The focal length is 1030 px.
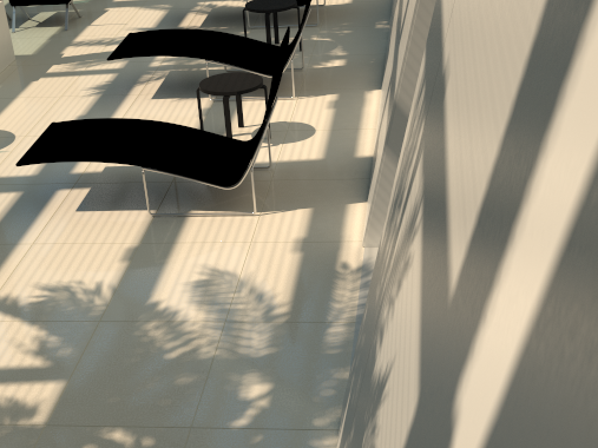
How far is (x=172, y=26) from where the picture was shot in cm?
1308

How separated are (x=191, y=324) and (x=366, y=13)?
7432 mm

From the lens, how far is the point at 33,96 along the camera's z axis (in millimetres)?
10927

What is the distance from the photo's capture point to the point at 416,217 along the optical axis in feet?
10.8

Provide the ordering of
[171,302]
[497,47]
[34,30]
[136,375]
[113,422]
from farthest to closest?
[34,30], [171,302], [136,375], [113,422], [497,47]

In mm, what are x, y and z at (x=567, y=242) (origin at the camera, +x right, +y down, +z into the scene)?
(307, 22, 1192)

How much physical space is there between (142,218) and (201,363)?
2.21 meters

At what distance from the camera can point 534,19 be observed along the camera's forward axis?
5.90 feet

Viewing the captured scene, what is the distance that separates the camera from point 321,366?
5942 mm

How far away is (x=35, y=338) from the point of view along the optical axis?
21.1 feet

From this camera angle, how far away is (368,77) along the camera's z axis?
10803mm

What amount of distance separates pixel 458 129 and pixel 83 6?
12400mm

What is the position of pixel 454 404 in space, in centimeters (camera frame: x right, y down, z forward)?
(27, 31, 173)

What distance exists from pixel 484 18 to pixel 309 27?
10219mm

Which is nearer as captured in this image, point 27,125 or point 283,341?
point 283,341

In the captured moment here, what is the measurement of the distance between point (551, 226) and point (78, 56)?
11391 mm

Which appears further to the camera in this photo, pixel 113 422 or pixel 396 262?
pixel 113 422

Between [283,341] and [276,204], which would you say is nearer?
[283,341]

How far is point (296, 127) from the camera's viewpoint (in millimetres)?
9596

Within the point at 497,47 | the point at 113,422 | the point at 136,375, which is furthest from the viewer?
the point at 136,375

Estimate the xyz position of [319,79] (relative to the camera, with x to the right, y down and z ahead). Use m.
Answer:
(0.20, -1.43, 10.83)

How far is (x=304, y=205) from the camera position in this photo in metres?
8.02

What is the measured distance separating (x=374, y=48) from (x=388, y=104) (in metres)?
4.13
